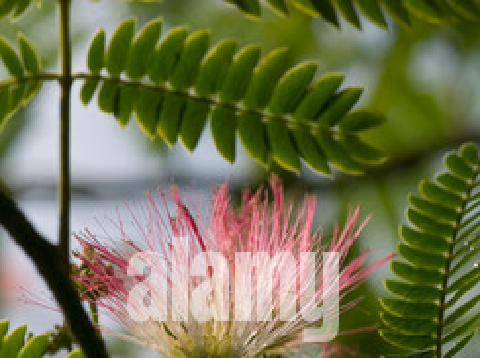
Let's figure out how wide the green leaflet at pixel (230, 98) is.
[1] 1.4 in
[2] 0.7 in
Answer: [2]
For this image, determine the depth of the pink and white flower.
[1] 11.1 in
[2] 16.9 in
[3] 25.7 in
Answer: [1]
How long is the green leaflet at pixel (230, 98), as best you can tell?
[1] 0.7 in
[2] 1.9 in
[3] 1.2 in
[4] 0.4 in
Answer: [2]
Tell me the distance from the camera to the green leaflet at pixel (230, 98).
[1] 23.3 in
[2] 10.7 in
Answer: [2]
